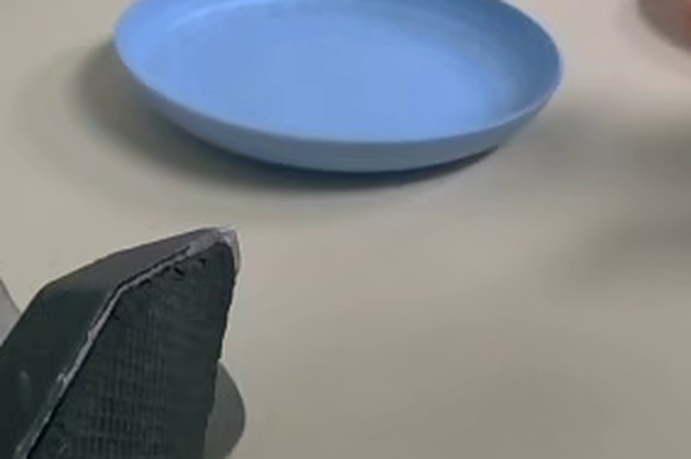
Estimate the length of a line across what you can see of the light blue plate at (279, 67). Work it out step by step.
Physical span ~ 18.3 cm
Edges: (128, 67), (560, 67)
Span in the image = 560 - 128 = 432 px
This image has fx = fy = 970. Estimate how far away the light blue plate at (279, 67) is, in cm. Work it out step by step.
Distance = focal length * physical span / span in the image = 970 * 18.3 / 432 = 41.1 cm
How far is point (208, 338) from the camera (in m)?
0.09
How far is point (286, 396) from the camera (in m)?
0.26
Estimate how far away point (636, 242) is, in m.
0.35
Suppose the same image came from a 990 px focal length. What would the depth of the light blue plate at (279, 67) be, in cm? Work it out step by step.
Distance = focal length * physical span / span in the image = 990 * 18.3 / 432 = 41.9 cm
